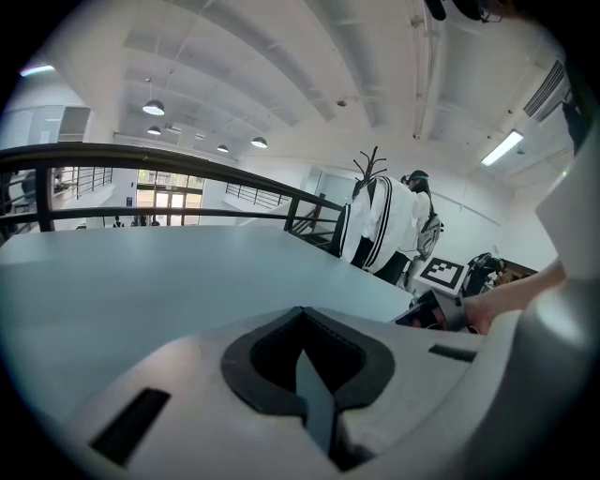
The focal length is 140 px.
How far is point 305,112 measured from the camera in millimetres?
3414

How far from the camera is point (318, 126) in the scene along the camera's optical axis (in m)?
3.780

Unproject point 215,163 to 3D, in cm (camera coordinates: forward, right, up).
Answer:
(55.0, -39.6, 34.1)

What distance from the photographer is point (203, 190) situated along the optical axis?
525.9 cm

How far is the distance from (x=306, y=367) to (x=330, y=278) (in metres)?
0.303

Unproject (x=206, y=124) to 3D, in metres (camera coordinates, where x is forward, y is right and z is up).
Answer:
(3.808, -3.492, 4.199)

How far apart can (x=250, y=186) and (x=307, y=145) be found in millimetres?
4305

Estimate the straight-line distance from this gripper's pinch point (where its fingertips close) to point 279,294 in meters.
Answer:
0.210

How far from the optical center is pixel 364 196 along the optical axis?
1.977 ft

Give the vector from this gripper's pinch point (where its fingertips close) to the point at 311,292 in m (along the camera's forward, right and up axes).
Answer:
(0.228, 0.018, -0.085)

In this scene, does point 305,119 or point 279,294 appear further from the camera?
point 305,119

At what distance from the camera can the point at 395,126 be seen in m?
2.786

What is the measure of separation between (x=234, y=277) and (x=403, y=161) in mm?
4346

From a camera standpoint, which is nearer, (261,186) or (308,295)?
(308,295)

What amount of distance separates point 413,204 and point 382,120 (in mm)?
4030

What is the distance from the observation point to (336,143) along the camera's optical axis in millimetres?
3683

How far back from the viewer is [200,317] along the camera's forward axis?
17.9 cm

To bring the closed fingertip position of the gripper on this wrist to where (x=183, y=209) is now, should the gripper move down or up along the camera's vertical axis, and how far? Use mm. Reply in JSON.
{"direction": "up", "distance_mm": 184}

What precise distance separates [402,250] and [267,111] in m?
5.113

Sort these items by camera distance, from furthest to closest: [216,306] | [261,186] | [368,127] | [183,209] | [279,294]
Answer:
[368,127]
[261,186]
[183,209]
[279,294]
[216,306]

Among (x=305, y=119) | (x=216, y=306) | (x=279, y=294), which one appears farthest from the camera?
(x=305, y=119)

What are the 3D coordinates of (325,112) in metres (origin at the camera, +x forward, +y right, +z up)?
(3.238, 0.702, 3.600)

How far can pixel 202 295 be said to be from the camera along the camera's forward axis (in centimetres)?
22.1

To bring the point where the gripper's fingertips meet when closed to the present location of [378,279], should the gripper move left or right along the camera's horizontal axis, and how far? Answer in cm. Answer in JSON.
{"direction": "right", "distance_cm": 31.1}

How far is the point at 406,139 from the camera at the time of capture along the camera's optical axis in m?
2.754

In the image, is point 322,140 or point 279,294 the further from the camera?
point 322,140

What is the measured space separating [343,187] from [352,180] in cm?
35.6
